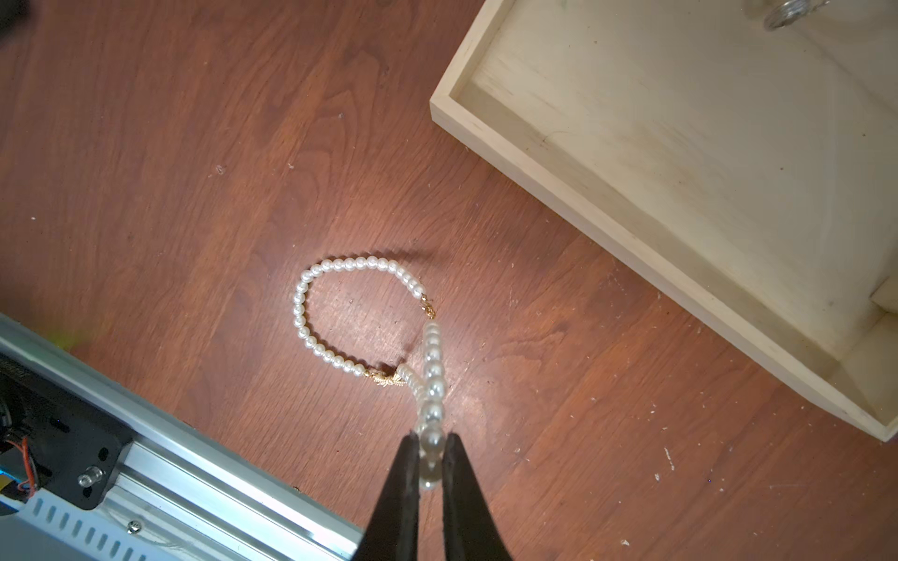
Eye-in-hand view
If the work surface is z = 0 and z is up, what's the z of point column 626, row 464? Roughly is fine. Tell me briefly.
Relative to the work surface, the height of point column 626, row 464 is 0.00 metres.
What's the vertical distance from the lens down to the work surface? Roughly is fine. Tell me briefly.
The lens's height over the work surface is 0.20 metres.
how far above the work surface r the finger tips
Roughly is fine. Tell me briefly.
The tool tip's height over the work surface is 0.12 metres.
